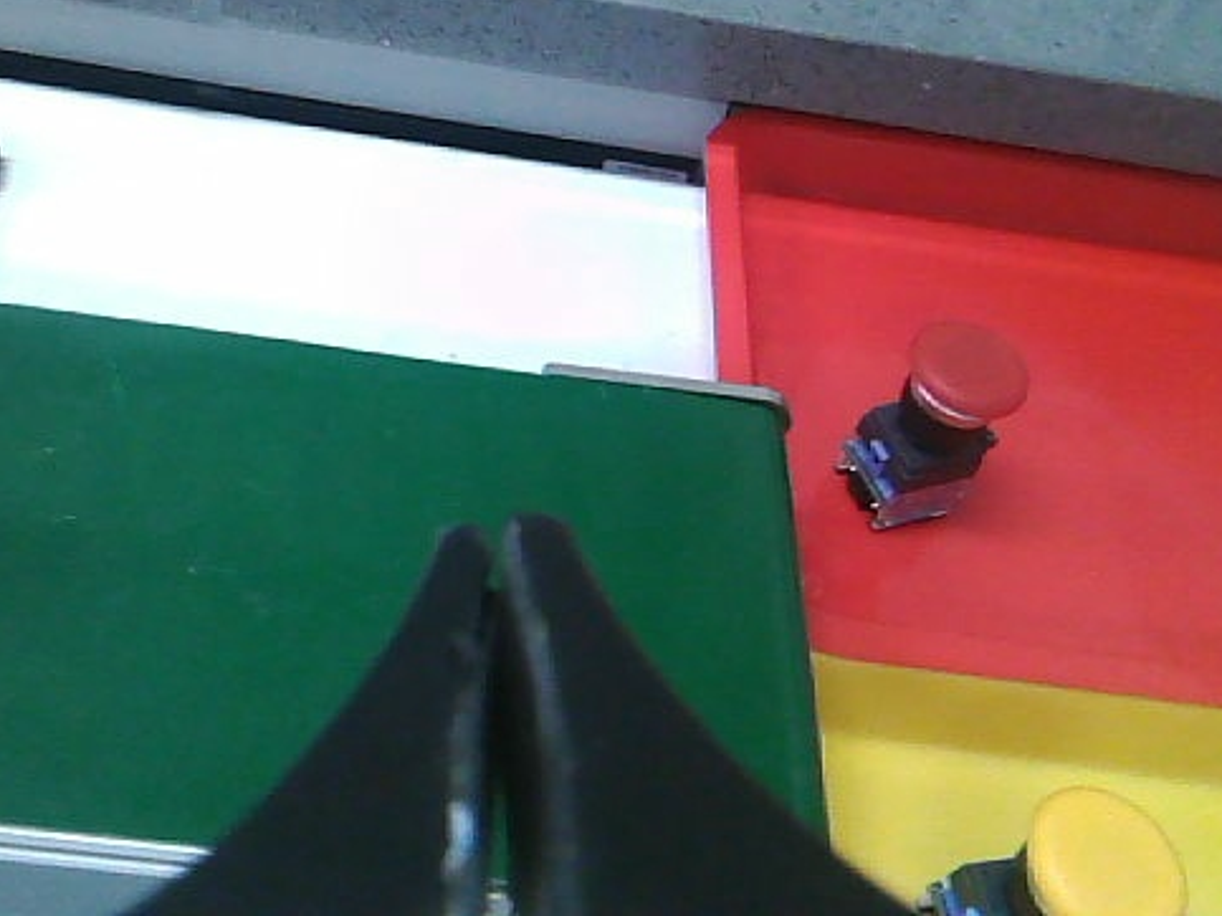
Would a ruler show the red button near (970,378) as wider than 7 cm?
no

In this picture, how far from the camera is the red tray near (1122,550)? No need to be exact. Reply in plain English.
The distance from the camera to the red tray near (1122,550) comes out to 45 cm.

